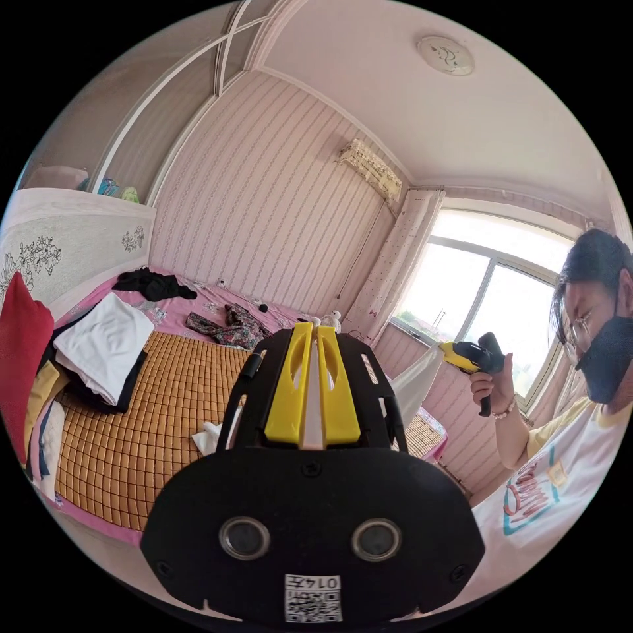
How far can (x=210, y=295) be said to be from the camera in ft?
5.59

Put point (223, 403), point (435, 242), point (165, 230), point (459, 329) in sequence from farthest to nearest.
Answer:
point (435, 242)
point (459, 329)
point (165, 230)
point (223, 403)

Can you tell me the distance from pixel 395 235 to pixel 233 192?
2395mm

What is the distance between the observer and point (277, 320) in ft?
6.39

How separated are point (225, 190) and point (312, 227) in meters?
1.17

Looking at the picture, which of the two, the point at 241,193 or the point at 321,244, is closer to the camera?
the point at 241,193

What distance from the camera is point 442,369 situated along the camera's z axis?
185.9cm

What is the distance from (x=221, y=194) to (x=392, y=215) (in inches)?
99.40

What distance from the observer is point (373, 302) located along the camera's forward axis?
2788 millimetres

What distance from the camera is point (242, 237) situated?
1.94 metres

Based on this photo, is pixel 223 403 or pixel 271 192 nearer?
pixel 223 403

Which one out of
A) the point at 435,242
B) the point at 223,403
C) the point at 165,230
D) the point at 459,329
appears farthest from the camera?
the point at 435,242

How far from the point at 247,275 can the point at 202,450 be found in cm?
204.0

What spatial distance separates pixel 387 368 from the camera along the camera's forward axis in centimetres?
241.3

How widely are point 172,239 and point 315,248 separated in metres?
1.82

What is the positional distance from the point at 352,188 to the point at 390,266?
1275 mm

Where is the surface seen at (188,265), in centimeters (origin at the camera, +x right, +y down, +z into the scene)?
(-154.3, -66.2, 180.7)

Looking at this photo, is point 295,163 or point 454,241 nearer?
point 295,163

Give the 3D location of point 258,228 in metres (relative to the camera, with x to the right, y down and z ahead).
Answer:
(-0.727, -1.103, 1.967)

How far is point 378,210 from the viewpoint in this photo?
2481 millimetres

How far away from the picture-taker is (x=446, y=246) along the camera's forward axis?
89.51 inches

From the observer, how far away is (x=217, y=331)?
1.15 m

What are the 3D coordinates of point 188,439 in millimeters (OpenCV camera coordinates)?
(-473, 427, 487)
